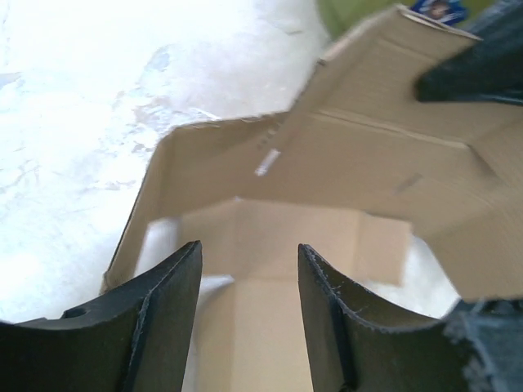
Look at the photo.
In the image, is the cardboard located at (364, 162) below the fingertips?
No
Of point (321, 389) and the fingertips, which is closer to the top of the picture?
The fingertips
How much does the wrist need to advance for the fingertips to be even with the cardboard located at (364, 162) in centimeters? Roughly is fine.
6 cm
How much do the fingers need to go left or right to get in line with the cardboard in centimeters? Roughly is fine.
Right: 7 cm
